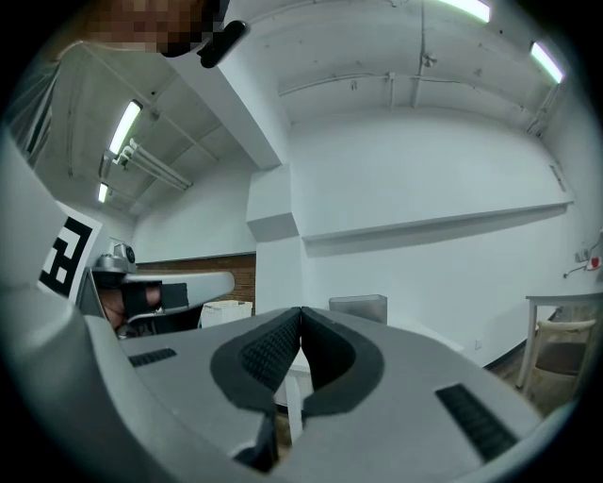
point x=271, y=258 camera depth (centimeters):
107.9
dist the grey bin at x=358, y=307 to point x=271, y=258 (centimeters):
69.3
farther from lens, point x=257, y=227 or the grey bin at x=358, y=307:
point x=257, y=227
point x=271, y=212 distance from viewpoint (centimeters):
101.5
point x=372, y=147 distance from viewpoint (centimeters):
111.4
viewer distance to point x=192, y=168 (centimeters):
202.5
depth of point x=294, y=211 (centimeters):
101.1
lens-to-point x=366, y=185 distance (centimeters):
103.1
